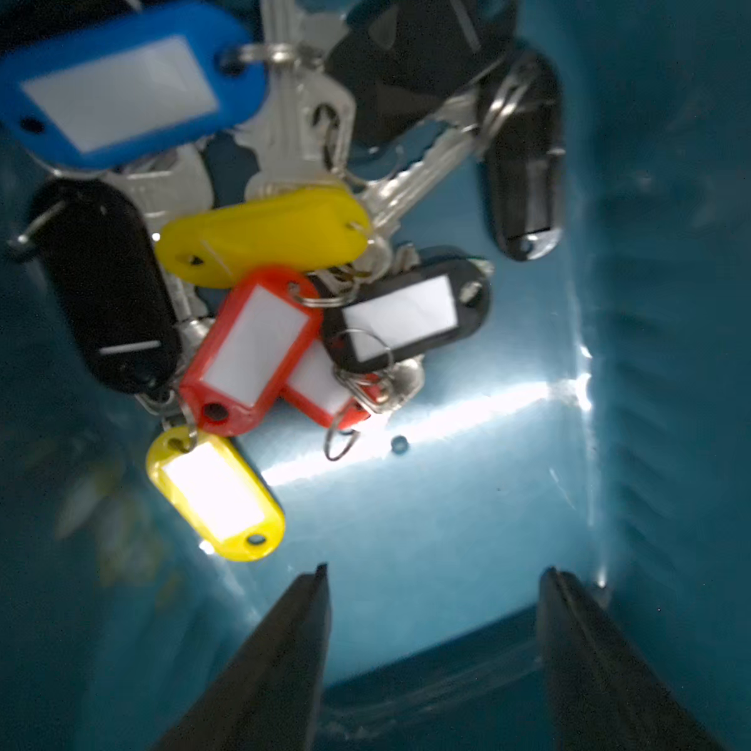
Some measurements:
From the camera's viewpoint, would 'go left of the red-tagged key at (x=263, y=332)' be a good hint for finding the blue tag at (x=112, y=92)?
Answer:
Yes
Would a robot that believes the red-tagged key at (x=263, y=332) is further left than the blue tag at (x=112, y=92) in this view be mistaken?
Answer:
Yes
